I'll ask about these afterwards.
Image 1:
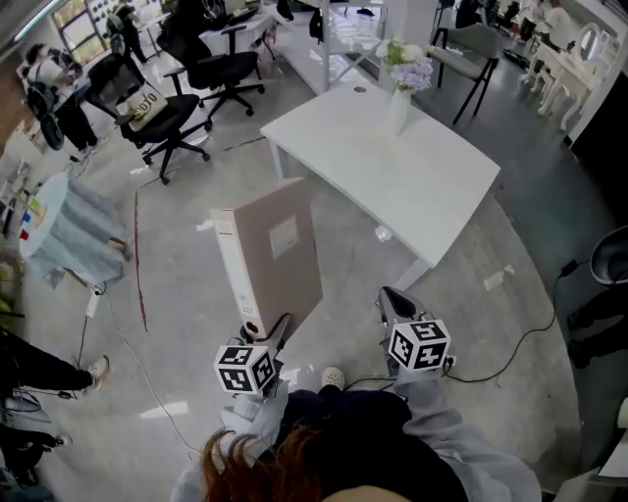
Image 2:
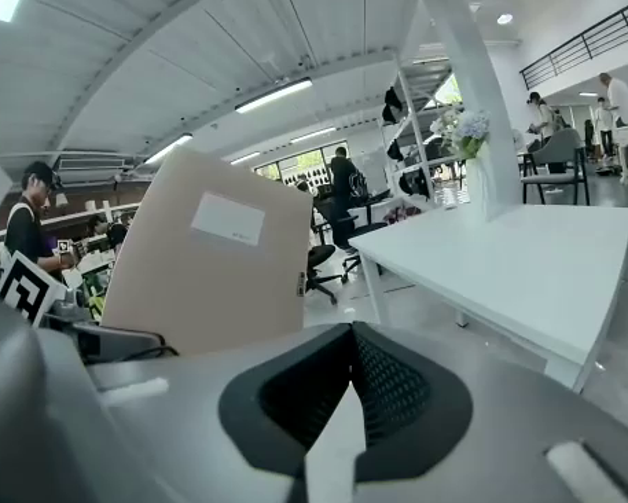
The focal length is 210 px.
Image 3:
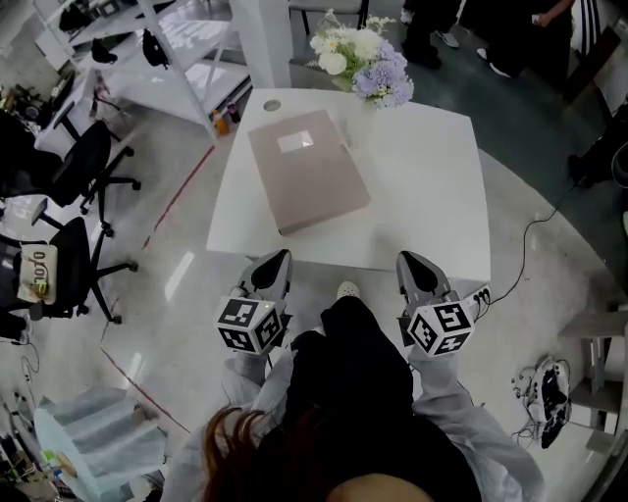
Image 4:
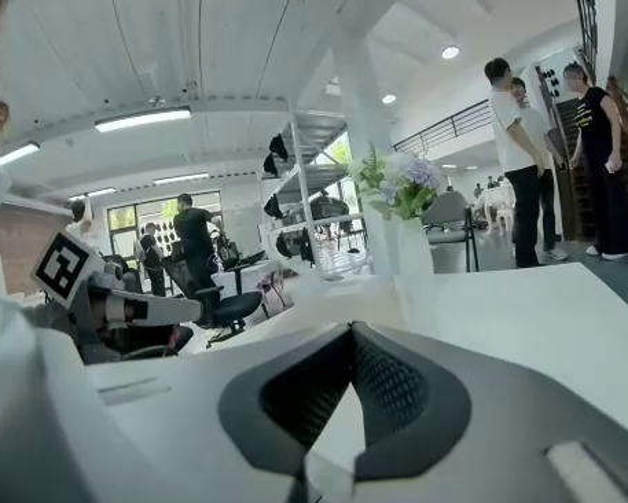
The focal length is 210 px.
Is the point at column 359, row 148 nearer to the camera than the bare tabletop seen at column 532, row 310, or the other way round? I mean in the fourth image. bare tabletop seen at column 532, row 310
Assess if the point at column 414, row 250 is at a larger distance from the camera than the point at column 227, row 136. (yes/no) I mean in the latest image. No
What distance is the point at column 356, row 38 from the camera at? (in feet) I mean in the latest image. 4.1
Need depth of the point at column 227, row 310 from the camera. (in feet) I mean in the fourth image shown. 5.4
